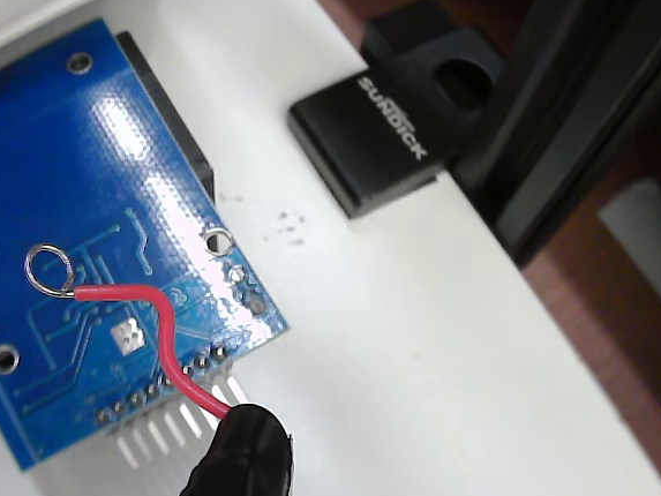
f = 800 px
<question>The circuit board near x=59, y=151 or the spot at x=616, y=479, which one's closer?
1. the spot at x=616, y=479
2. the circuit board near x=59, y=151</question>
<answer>2.</answer>
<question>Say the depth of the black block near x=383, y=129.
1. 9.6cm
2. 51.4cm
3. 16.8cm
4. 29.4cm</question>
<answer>4.</answer>
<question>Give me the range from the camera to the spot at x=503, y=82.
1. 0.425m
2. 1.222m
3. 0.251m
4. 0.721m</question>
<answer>3.</answer>
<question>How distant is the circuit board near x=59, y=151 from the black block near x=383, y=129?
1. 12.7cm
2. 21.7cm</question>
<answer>1.</answer>
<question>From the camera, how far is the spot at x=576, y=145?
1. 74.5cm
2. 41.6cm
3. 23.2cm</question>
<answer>3.</answer>
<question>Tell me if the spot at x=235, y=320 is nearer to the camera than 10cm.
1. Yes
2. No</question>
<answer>2.</answer>
